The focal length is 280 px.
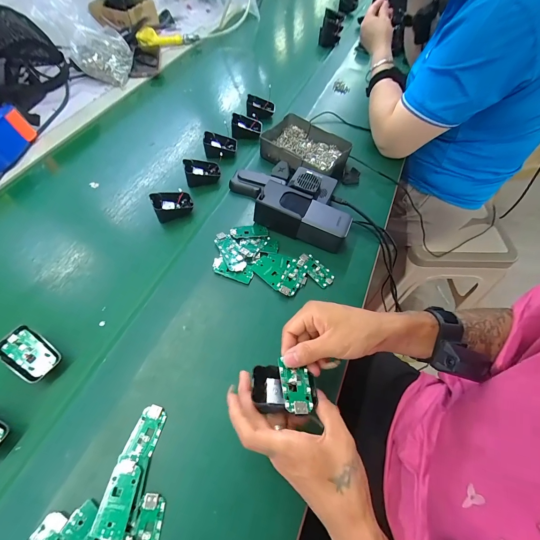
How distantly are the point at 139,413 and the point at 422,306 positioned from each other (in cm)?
122.8

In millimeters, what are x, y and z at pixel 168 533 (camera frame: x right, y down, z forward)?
(-103, 269, 286)

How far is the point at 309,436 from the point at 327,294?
0.724ft

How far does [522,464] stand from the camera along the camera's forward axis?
0.242m

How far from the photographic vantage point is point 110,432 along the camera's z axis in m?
0.328

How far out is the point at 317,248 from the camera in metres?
0.478

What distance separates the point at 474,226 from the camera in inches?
32.95

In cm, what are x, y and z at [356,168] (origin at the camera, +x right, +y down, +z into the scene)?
(18.1, -21.1, 58.2)

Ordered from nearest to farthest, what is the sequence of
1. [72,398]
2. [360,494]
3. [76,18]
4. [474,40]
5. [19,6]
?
[360,494] < [72,398] < [474,40] < [19,6] < [76,18]

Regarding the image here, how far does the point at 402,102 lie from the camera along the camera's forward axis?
1.774 feet

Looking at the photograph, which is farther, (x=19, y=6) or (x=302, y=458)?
(x=19, y=6)

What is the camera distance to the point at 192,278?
0.429m

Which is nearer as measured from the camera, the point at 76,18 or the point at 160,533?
the point at 160,533

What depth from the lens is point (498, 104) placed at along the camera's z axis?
49.0cm

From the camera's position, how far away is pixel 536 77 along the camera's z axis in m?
0.453

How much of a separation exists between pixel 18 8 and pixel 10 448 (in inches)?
34.55

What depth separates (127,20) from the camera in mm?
818

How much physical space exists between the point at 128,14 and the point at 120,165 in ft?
1.876

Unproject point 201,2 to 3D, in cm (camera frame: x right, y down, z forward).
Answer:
(-25.9, -101.2, 105.7)

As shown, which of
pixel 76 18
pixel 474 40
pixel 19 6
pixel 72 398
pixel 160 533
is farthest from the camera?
pixel 76 18

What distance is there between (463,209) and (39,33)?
1095mm

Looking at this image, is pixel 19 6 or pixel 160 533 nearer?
pixel 160 533

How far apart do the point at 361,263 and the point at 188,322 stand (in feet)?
0.959
